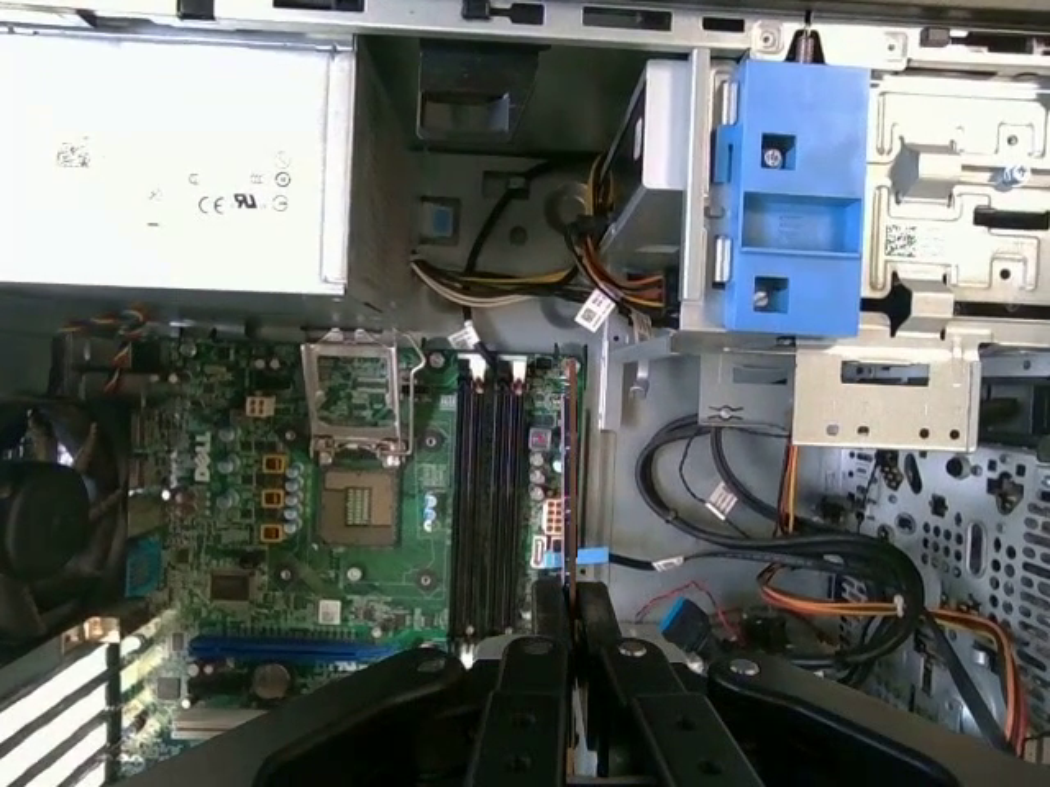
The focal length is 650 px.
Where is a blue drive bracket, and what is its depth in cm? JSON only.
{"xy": [793, 154], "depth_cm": 19.5}
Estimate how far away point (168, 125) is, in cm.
20.0
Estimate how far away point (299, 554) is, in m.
0.346
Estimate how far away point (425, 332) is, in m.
0.354
